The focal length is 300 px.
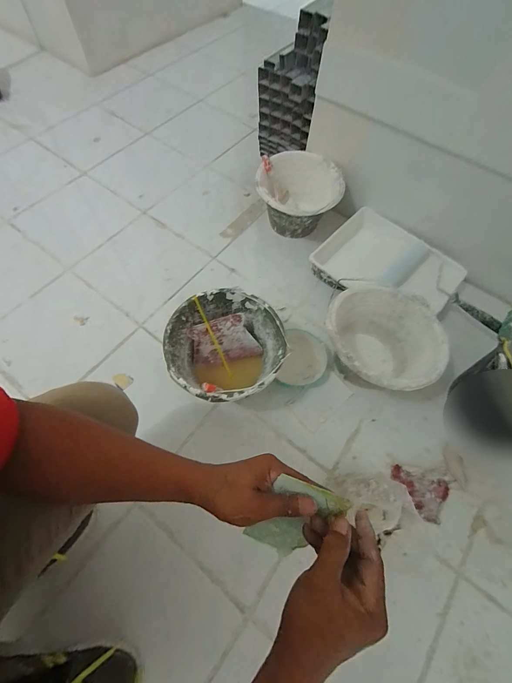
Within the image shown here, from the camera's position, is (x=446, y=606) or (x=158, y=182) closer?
(x=446, y=606)

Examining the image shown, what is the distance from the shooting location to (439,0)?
58.0 cm

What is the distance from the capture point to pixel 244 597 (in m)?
0.576

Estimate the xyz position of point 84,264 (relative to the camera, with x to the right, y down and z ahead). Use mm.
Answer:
(-515, -231, 903)

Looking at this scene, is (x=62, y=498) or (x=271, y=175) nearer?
(x=62, y=498)

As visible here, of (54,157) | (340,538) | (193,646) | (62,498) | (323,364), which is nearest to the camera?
(340,538)

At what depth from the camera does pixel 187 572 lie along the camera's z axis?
1.950 ft

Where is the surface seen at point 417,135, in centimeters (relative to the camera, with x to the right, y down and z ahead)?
(41.8, -53.2, 77.7)

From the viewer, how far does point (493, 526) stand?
652mm

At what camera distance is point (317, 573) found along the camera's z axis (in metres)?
0.287

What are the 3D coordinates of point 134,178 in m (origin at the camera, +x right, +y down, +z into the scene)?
(-0.473, -0.632, 1.167)

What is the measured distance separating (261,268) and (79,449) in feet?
2.410

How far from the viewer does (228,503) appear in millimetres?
323

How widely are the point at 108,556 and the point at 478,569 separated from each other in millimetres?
755

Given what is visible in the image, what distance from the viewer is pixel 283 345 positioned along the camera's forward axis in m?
0.637

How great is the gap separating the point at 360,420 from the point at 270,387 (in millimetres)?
238

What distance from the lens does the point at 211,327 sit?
70.2cm

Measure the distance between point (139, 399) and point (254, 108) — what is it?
1.334 m

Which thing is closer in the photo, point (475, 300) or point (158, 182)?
point (475, 300)

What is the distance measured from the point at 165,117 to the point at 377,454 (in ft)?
5.001

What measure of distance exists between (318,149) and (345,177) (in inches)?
4.81

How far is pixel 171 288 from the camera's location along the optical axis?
898 mm

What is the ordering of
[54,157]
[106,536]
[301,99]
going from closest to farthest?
[106,536], [301,99], [54,157]
